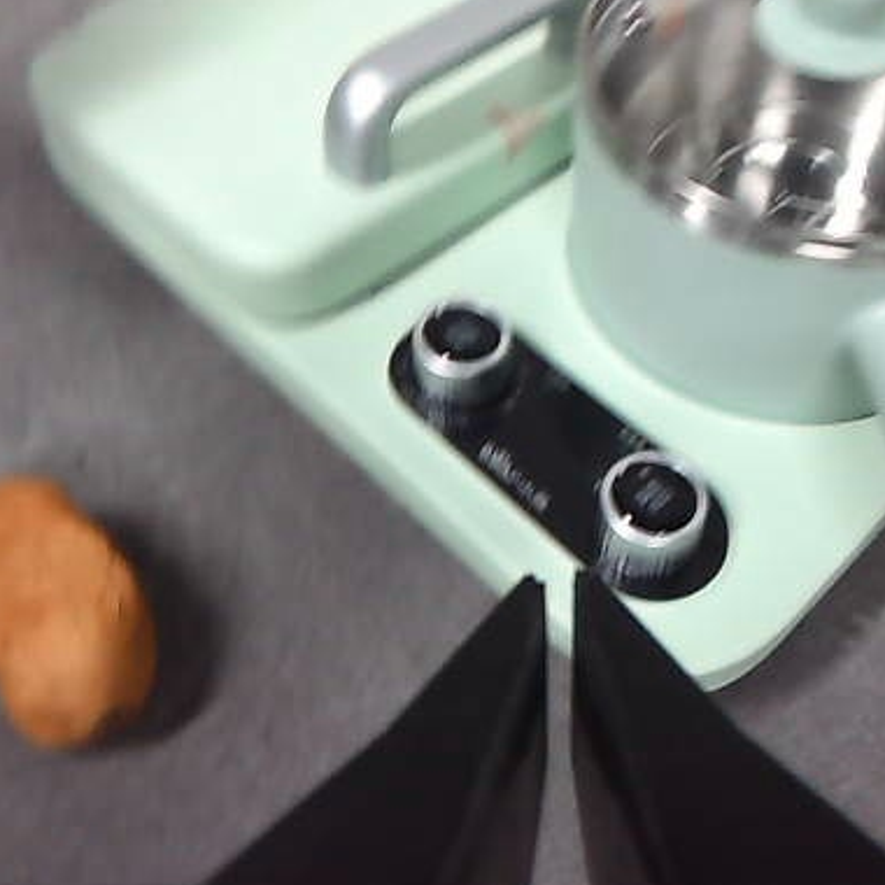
Compared with the jaws, the small steamer @ x=790, y=248 is off to the right.
Measured sideways from the fingers, the position of the potato @ x=43, y=609 is 15.3 cm to the left.
Only counting the approach direction, the small steamer @ x=790, y=248 is forward of the fingertip plane by 18.3 cm.
